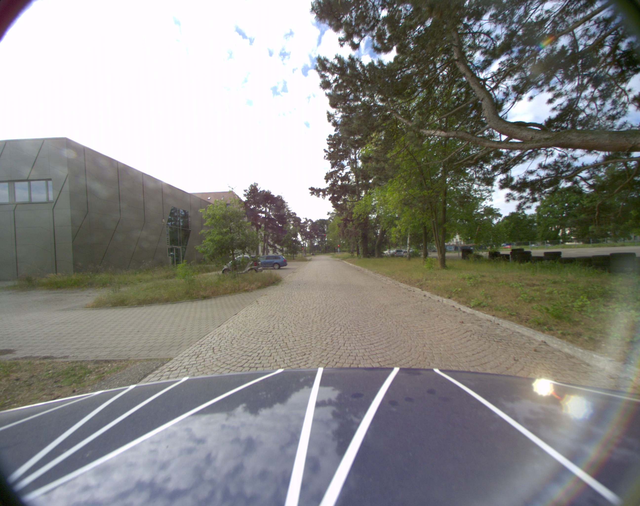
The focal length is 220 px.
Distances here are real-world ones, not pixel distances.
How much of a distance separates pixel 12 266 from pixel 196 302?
62.3 feet

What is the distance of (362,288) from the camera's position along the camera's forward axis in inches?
388

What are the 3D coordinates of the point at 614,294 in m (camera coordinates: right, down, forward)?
(7.51, 1.00, 5.75)

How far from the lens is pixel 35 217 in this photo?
15907 mm

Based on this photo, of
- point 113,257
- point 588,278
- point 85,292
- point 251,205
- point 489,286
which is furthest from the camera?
point 251,205

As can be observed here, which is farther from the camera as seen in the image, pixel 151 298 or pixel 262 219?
pixel 262 219

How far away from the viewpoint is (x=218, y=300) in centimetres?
851

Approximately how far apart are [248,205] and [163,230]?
26.4 metres

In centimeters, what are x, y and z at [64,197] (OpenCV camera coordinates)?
(-1811, -408, 1584)

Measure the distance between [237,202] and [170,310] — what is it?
7857 mm

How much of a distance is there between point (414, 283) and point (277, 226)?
4600 cm

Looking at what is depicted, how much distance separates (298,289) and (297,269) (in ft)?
43.7

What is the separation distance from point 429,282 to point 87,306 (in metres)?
12.7

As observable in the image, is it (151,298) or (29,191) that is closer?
(151,298)

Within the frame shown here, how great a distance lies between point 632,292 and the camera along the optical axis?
230 inches

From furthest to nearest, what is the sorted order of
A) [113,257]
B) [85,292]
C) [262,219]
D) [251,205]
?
1. [262,219]
2. [251,205]
3. [113,257]
4. [85,292]

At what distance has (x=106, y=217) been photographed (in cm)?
1851

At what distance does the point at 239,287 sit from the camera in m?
10.1

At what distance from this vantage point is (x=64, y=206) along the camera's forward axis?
15815 mm

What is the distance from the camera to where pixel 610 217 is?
7.59 meters

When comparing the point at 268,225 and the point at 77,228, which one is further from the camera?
the point at 268,225

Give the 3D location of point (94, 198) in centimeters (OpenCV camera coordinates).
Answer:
(-1775, -444, 1761)

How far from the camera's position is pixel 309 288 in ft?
34.4
